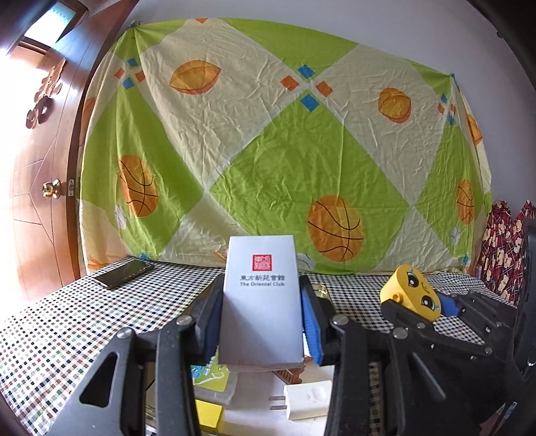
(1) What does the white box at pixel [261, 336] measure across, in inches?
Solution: 1.5
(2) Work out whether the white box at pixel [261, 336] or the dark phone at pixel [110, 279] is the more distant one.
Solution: dark phone
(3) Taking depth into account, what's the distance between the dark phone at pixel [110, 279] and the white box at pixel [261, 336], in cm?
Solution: 42.5
